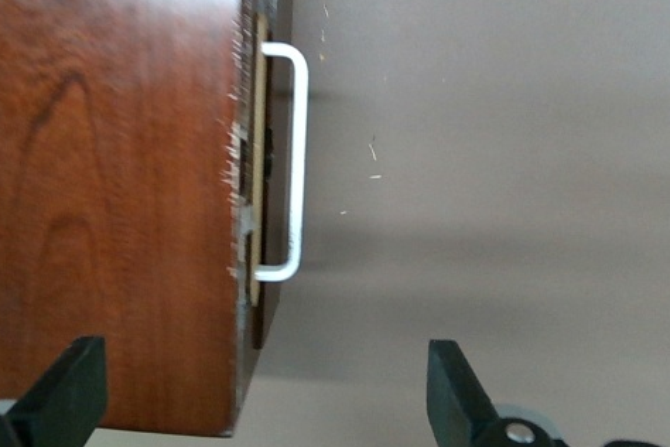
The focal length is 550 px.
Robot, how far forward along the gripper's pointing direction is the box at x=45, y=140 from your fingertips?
~6.8 in
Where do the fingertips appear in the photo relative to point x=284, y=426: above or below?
Above
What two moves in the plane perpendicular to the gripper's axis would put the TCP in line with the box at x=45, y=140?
Left by 5.8 in, up by 2.0 in
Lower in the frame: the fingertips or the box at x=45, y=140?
The fingertips
